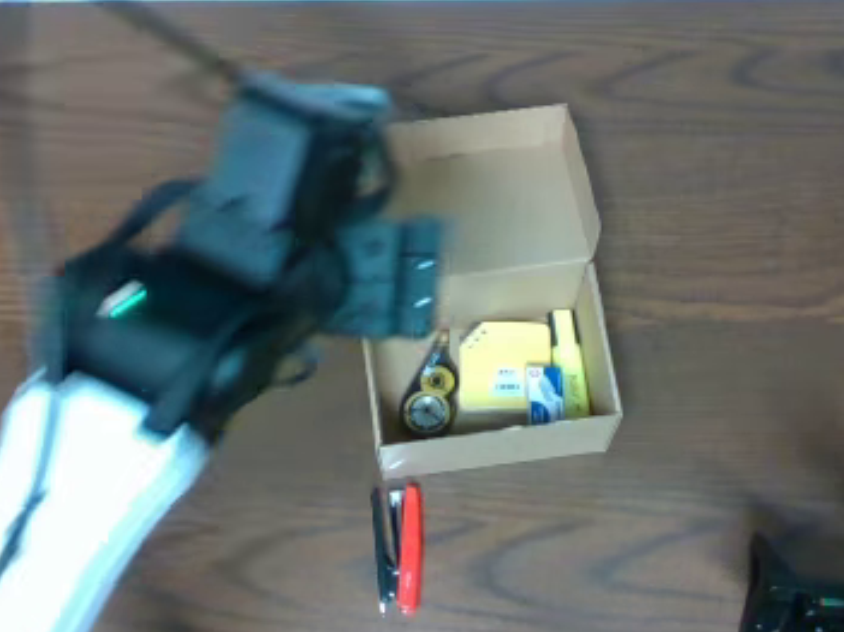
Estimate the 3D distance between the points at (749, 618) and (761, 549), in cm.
5.5
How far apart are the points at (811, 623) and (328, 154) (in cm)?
45.3
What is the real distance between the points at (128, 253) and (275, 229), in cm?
6.0
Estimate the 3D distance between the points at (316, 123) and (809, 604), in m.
0.46
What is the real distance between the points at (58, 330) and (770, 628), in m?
0.52
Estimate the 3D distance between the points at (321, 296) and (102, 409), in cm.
14.9
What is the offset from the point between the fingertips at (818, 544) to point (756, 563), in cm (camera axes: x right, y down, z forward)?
-5.1, 1.1, -1.9
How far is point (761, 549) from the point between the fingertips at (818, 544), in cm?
6.1
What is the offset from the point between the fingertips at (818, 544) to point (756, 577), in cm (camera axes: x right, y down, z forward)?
-5.3, 2.1, -2.5
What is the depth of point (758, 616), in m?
0.74
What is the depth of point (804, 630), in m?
0.72
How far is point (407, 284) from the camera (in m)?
0.60
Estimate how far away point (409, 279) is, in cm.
60.1
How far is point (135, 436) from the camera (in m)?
0.41
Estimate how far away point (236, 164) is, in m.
0.45
